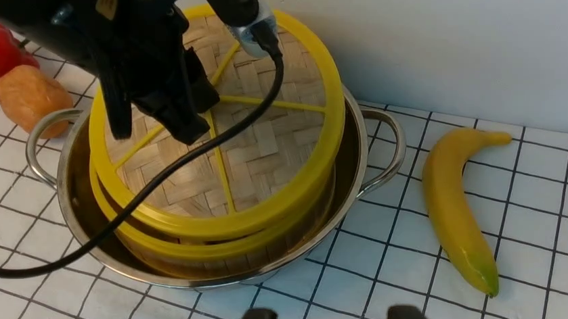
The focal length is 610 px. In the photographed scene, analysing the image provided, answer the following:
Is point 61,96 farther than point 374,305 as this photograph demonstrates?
Yes

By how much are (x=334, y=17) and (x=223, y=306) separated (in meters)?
0.298

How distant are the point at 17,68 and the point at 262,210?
0.361 m

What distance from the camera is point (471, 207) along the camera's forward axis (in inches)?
22.76

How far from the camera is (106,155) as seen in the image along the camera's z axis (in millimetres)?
515

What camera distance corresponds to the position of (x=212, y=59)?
538mm

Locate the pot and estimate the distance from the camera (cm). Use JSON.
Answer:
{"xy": [361, 142], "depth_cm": 54.0}

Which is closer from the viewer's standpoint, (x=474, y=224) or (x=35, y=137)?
(x=474, y=224)

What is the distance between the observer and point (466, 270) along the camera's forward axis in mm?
518

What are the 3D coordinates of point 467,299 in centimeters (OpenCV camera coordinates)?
(15.9, 12.2, 52.0)

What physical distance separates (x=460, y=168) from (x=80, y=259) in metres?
0.370

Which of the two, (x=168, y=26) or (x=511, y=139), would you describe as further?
(x=511, y=139)

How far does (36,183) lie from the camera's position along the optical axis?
64.8 cm

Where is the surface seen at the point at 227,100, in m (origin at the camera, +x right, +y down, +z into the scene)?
(-0.047, -0.049, 0.518)

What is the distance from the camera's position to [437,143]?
1.974 ft

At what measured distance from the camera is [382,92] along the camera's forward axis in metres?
0.666

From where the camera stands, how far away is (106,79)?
1.174 feet

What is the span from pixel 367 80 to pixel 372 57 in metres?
0.033
